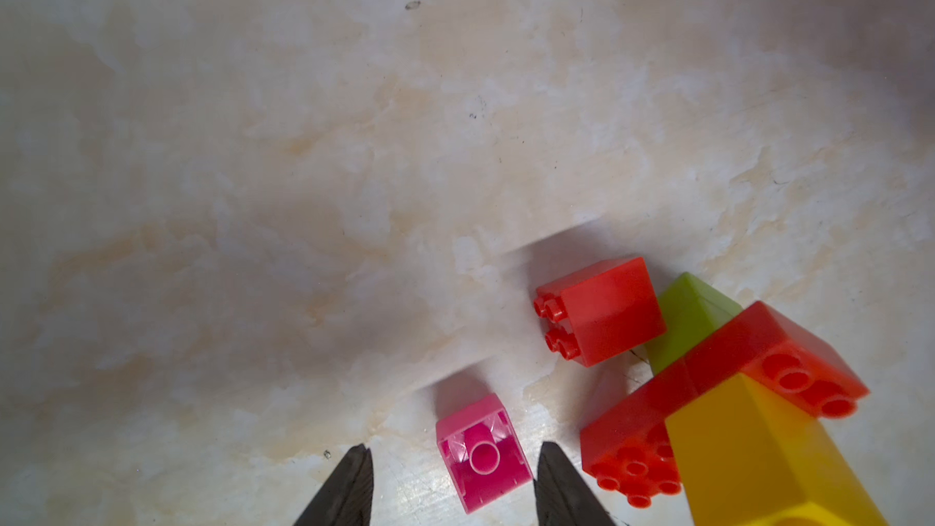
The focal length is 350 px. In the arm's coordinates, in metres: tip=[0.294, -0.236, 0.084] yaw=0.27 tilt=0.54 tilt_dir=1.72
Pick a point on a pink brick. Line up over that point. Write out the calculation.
Pink brick: at (482, 460)
Spot straight below the gripper: (437, 392)
Gap right in the picture ≈ 0.019 m
Gap up in the picture ≈ -0.023 m
Picture right, in the arm's axes = (cos(yaw), sin(yaw)) = (cos(0.27), sin(0.27)) = (0.964, 0.267)
Picture up, in the arm's axes = (-sin(yaw), cos(yaw)) = (-0.267, 0.964)
Move = gap right * picture right + gap up * picture up = 0.019 * (0.964, 0.267) + (-0.023) * (-0.267, 0.964) = (0.024, -0.017) m
New position = tip + move = (0.294, -0.236) + (0.024, -0.017) = (0.318, -0.253) m
Distance to move = sqrt(0.024^2 + (-0.017)^2) = 0.029 m
Lined up before moving (within 0.02 m)? 0.029 >= 0.02, so no
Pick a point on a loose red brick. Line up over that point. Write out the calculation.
Loose red brick: at (601, 308)
Spot straight below the gripper: (437, 392)
Gap right in the picture ≈ 0.066 m
Gap up in the picture ≈ 0.040 m
Picture right, in the arm's axes = (cos(yaw), sin(yaw)) = (cos(0.27), sin(0.27)) = (0.964, 0.267)
Picture up, in the arm's axes = (-sin(yaw), cos(yaw)) = (-0.267, 0.964)
Move = gap right * picture right + gap up * picture up = 0.066 * (0.964, 0.267) + 0.040 * (-0.267, 0.964) = (0.053, 0.056) m
New position = tip + move = (0.294, -0.236) + (0.053, 0.056) = (0.347, -0.180) m
Distance to move = sqrt(0.053^2 + 0.056^2) = 0.077 m
Lined up before moving (within 0.02 m)? 0.077 >= 0.02, so no
